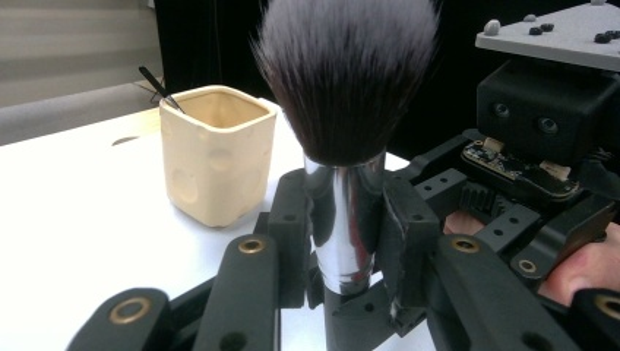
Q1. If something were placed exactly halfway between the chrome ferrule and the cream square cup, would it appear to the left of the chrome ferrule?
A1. yes

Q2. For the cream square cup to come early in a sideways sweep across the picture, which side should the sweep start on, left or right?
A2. left

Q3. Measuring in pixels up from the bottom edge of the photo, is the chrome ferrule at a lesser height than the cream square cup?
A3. yes

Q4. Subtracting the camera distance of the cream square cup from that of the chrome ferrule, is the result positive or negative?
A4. negative

